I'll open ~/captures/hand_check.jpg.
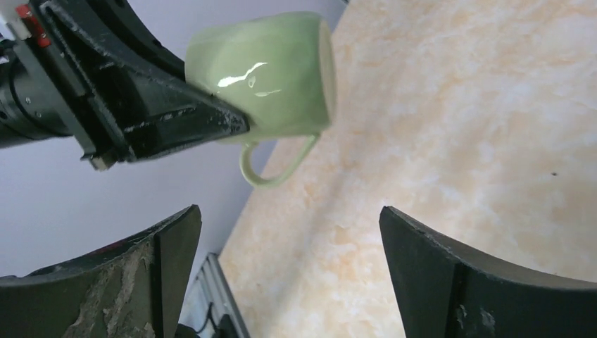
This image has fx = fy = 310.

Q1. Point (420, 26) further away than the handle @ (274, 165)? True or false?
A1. false

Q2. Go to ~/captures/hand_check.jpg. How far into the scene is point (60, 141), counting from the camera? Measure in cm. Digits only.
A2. 56.7

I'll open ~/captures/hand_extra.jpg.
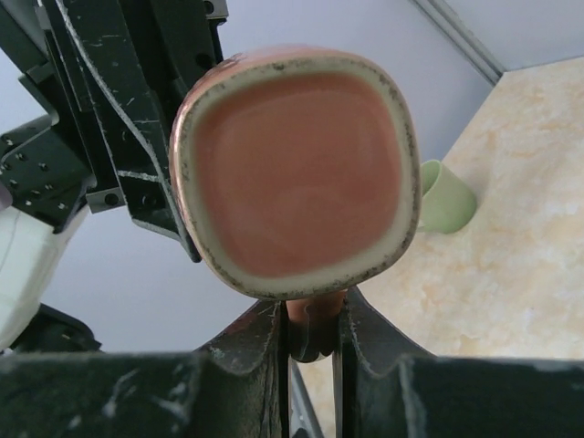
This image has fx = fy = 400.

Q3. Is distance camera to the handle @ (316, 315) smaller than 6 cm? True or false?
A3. false

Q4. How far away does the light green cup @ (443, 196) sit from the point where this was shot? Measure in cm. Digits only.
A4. 55.5

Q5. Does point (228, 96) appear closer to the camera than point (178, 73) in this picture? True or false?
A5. true

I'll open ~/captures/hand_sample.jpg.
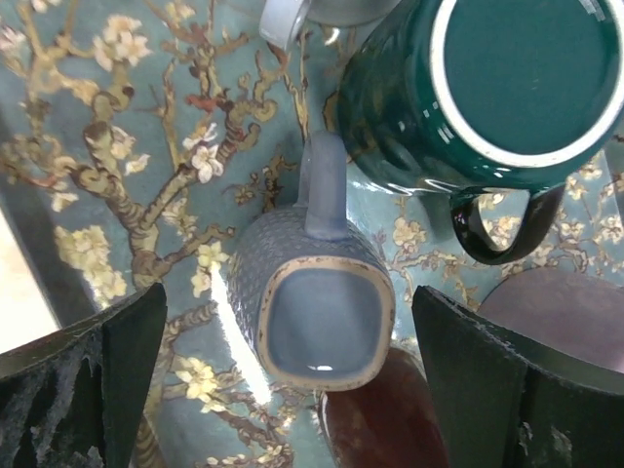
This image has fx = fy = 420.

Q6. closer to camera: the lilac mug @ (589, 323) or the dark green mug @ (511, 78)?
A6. dark green mug

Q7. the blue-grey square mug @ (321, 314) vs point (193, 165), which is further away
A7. point (193, 165)

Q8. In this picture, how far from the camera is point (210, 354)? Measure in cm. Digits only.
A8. 21.6

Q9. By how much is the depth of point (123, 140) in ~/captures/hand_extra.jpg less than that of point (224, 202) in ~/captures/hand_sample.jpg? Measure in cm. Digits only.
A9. 3.2

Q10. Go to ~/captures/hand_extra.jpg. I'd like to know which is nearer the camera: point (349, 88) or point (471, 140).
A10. point (349, 88)

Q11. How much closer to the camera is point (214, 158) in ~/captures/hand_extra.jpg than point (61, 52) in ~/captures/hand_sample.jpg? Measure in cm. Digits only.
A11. 11.6

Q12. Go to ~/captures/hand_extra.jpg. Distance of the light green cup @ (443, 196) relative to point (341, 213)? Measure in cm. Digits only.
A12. 52.0

